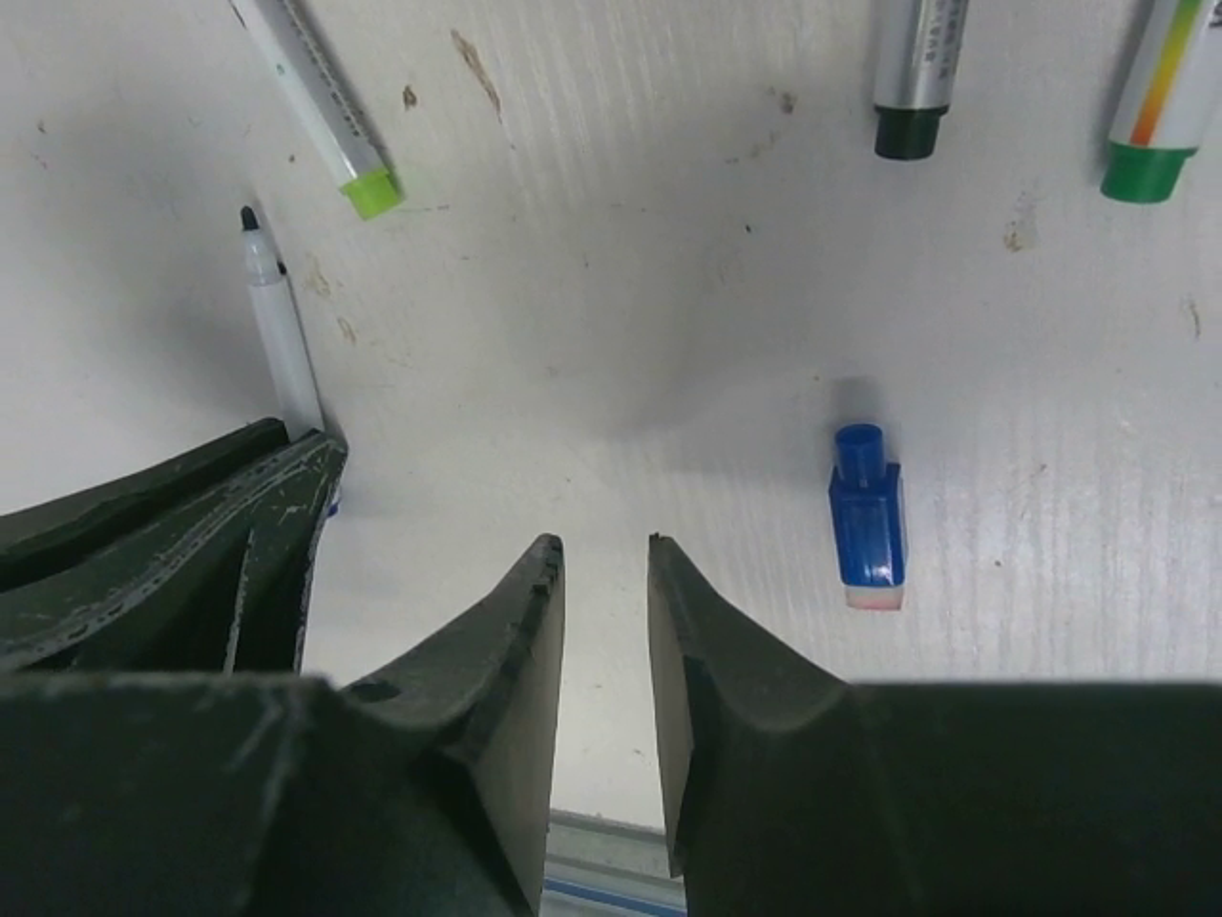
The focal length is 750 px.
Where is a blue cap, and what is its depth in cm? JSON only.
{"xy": [863, 520], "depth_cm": 14.4}
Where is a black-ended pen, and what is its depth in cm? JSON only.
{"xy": [911, 67], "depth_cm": 10.4}
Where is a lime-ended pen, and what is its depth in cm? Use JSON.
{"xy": [316, 96], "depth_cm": 14.0}
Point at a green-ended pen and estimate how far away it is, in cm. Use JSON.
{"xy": [1158, 115], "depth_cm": 9.6}
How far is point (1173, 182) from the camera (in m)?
0.10
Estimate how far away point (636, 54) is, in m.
0.12
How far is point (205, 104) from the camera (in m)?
0.16
